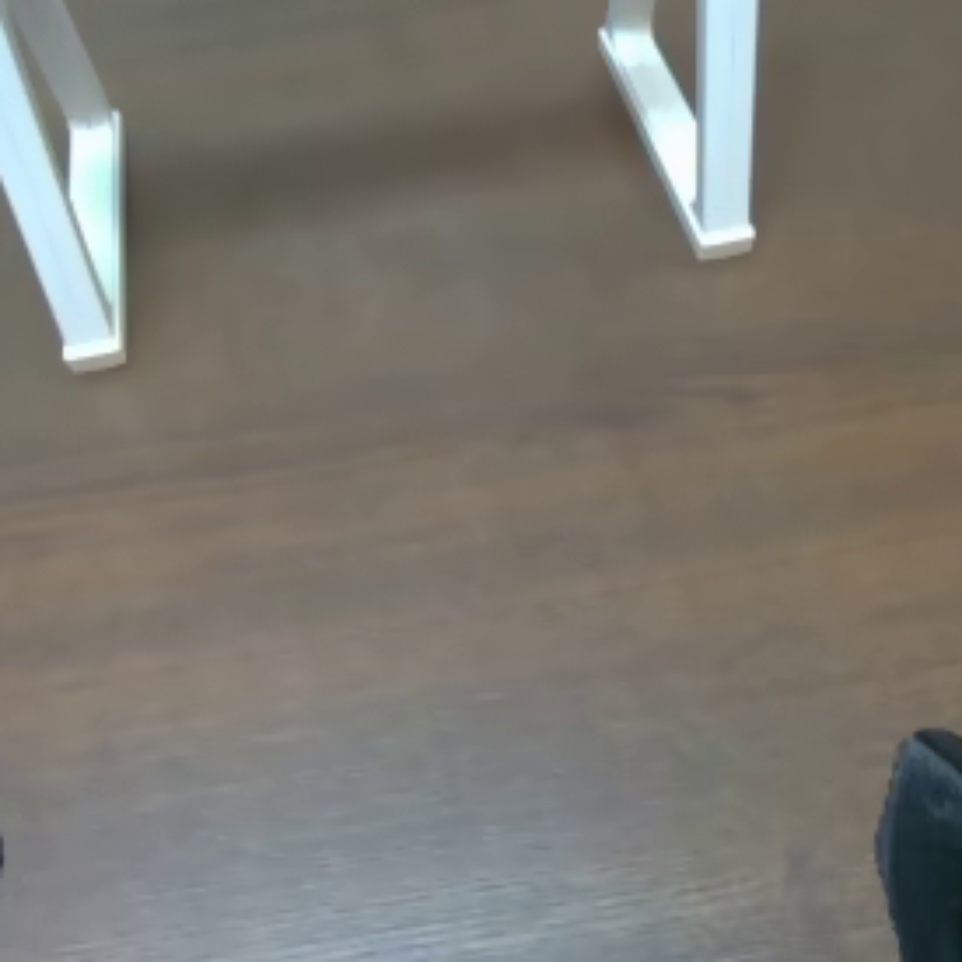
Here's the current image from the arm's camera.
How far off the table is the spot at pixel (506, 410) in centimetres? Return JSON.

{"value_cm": 0.0}

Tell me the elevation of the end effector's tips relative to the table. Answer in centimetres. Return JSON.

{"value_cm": 27.9}

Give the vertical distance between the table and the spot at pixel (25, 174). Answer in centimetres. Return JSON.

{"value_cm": 9.3}

